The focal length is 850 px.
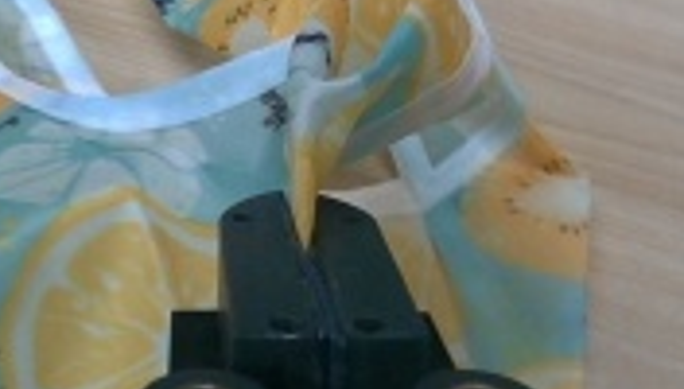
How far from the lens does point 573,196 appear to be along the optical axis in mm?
187

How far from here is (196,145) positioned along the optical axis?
187mm

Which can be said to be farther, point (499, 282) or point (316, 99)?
point (499, 282)

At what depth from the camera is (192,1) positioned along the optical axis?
0.206 m

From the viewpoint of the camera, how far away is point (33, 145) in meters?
0.198

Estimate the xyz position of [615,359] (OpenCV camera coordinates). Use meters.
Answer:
(0.051, 0.031, 0.169)

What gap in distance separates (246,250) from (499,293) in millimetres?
85

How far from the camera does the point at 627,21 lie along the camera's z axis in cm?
21.7

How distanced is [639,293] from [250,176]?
0.264 ft

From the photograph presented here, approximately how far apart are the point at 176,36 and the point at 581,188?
105 mm

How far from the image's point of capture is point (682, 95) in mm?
204

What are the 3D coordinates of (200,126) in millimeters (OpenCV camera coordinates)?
(-32, -15, 189)

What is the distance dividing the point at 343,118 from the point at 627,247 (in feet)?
0.253

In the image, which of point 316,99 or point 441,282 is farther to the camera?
point 441,282

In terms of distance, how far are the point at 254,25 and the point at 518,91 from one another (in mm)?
63

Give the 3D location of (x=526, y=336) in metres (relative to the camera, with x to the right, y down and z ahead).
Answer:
(0.035, 0.027, 0.169)

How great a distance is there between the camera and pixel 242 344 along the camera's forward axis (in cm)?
8.0

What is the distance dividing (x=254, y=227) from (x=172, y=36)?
12.0 cm

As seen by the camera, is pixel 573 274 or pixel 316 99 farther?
pixel 573 274

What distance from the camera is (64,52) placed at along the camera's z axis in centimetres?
21.3

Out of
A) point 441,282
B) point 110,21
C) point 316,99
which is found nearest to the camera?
point 316,99

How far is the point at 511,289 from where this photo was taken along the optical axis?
174 mm

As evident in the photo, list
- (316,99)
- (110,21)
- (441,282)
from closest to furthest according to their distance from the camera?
(316,99) → (441,282) → (110,21)
